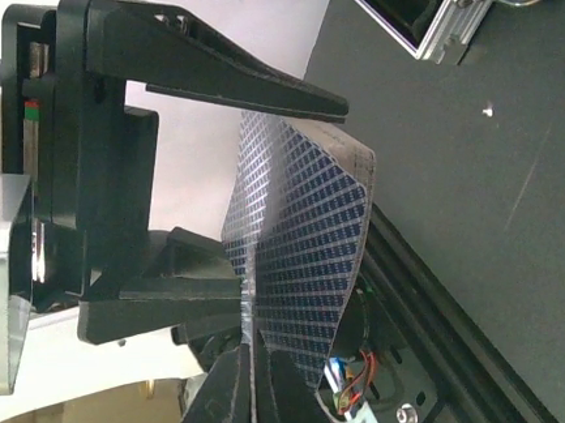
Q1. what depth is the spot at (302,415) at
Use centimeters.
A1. Close to 6.8 centimeters.

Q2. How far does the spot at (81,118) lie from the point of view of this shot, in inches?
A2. It's roughly 5.7 inches from the lens.

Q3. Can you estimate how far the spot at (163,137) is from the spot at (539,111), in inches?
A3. My estimate is 17.2 inches.

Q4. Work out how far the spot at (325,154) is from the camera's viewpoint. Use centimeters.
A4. Close to 12.3 centimeters.

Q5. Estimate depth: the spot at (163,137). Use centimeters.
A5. Roughly 61.6 centimeters from the viewpoint.

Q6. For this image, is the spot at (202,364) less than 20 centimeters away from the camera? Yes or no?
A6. no

